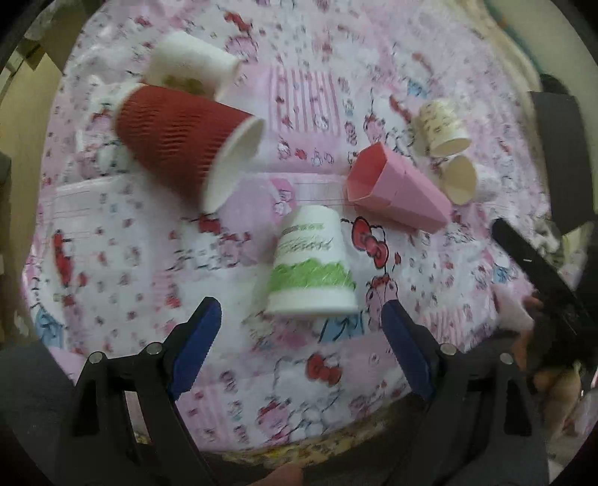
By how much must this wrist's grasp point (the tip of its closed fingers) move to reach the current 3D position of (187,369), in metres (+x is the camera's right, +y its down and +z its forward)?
(-0.043, 0.015, -0.060)

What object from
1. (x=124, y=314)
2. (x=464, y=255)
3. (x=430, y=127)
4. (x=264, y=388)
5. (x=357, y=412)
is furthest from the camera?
(x=464, y=255)

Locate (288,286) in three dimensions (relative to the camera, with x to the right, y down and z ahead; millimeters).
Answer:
(-8, 31, 152)

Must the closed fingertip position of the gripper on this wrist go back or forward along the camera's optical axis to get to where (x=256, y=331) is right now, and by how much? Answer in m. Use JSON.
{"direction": "forward", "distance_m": 0.059}

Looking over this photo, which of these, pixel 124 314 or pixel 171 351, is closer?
pixel 171 351

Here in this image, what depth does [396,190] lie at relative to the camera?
0.194 meters

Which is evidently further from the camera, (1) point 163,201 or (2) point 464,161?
(2) point 464,161

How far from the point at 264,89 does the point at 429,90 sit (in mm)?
282

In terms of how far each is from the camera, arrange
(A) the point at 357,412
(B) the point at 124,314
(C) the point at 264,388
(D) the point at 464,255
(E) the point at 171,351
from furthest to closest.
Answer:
(D) the point at 464,255, (A) the point at 357,412, (C) the point at 264,388, (B) the point at 124,314, (E) the point at 171,351

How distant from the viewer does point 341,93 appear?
0.242 metres

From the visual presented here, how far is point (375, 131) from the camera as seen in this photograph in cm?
25.6

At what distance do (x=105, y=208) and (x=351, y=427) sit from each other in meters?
0.373

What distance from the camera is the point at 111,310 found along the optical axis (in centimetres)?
14.8

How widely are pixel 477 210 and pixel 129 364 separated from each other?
0.433m

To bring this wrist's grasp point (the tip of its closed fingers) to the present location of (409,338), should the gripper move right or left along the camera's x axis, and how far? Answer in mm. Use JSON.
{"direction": "right", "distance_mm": 45}

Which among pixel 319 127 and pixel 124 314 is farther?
pixel 319 127

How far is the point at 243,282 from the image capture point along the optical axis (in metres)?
0.198

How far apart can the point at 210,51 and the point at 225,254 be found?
0.195m

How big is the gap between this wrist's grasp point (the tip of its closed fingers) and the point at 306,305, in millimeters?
14

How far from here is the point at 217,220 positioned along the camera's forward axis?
7.89 inches

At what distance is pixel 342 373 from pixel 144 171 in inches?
11.22

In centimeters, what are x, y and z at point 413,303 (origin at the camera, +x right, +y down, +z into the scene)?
(13.5, 7.6, 24.3)

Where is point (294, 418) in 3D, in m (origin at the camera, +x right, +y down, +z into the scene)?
(-0.006, 0.196, 0.198)

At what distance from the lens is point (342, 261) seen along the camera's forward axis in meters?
0.163

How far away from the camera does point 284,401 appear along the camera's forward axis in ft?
0.640

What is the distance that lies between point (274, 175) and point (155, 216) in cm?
12.1

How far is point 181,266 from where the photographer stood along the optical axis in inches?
7.14
